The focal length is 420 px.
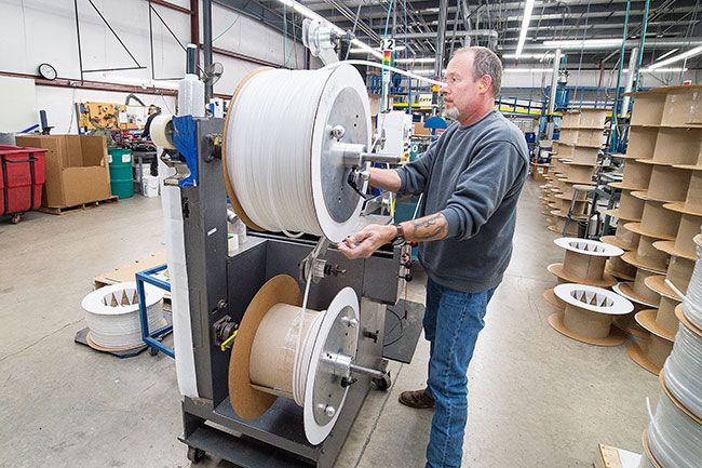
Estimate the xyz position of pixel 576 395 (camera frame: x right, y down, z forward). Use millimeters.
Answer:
(1162, 830, 2160)

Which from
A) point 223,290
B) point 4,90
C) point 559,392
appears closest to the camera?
point 223,290

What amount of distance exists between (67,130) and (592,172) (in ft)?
26.0

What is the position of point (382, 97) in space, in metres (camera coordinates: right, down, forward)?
(0.25, -1.05, 3.23)

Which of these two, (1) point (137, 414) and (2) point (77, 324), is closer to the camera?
(1) point (137, 414)

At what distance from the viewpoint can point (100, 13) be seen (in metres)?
6.73

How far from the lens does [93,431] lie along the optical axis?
1726mm

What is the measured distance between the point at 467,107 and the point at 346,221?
0.61 meters

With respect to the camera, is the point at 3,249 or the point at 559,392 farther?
the point at 3,249

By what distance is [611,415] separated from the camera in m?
2.01

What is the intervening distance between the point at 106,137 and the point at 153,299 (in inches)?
189

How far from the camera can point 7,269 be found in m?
3.34

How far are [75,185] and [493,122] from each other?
5555 mm

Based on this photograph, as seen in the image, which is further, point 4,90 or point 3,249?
point 4,90

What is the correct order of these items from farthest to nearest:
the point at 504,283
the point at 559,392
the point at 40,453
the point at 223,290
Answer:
the point at 504,283, the point at 559,392, the point at 40,453, the point at 223,290

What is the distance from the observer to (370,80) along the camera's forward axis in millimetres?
8539

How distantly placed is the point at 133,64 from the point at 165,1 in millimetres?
1375

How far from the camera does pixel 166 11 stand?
7.93 m

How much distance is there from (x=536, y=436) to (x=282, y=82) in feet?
5.87

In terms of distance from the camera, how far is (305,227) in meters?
1.12

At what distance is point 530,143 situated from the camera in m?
12.2

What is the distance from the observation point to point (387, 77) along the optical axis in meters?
3.09

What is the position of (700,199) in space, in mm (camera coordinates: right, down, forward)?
(1999, -198, 2395)
